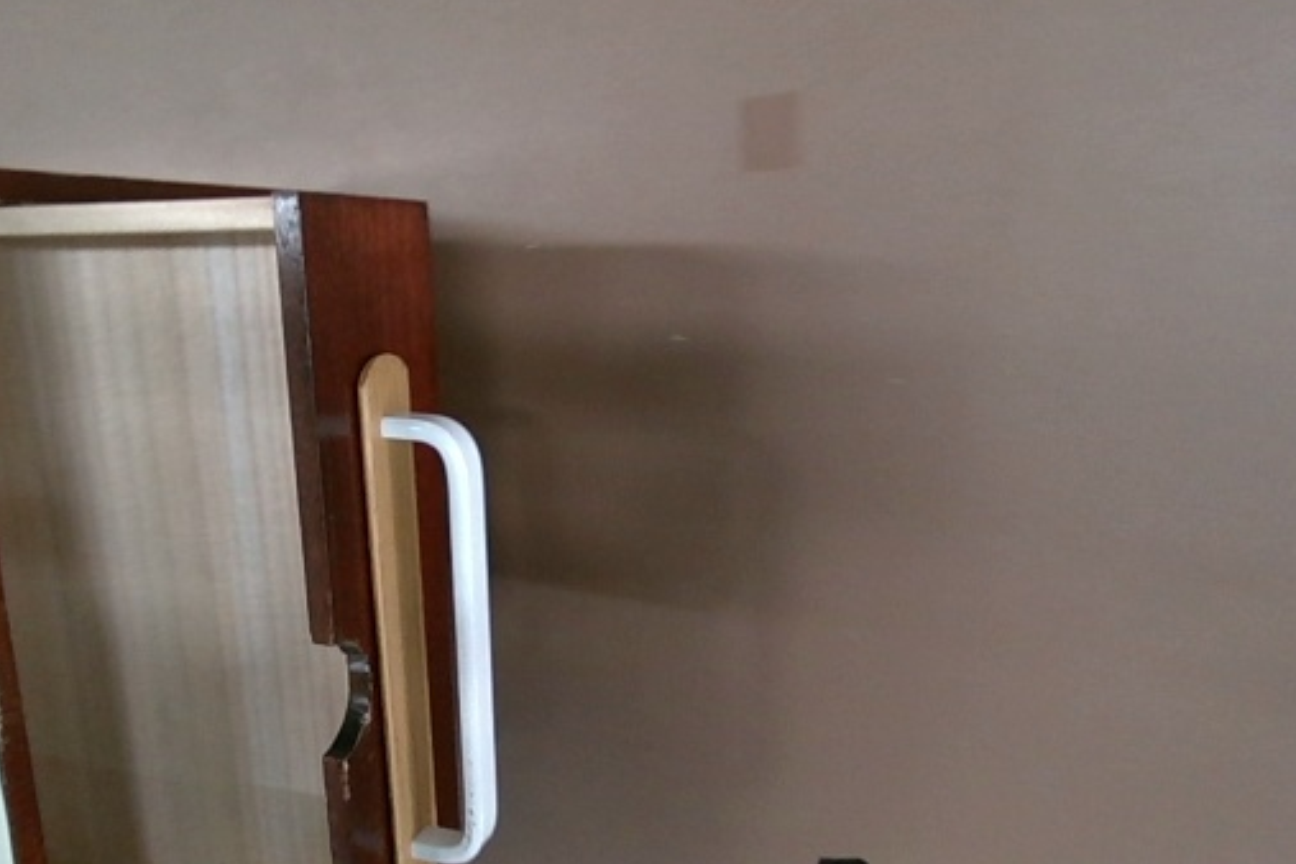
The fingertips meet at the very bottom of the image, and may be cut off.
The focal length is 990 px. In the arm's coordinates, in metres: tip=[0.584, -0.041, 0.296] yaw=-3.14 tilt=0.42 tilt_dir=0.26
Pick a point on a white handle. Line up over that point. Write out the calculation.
White handle: pixel (443, 844)
Going straight down, the gripper lands at: (830, 460)
Offset right in the image: about -0.113 m
Offset up in the image: about -0.128 m
Image right, in the arm's axes = (cos(yaw), sin(yaw)) = (cos(-3.14), sin(-3.14)) = (-1.000, -0.002)
Image up, in the arm's axes = (-sin(yaw), cos(yaw)) = (0.002, -1.000)
Move = offset right * image right + offset up * image up = -0.113 * (-1.000, -0.002) + (-0.128) * (0.002, -1.000) = (0.113, 0.128) m
New position = tip + move = (0.584, -0.041) + (0.113, 0.128) = (0.697, 0.087) m
Distance to move = sqrt(0.113^2 + 0.128^2) = 0.171 m
Lined up already (within 0.02 m)? 0.171 >= 0.02, so no
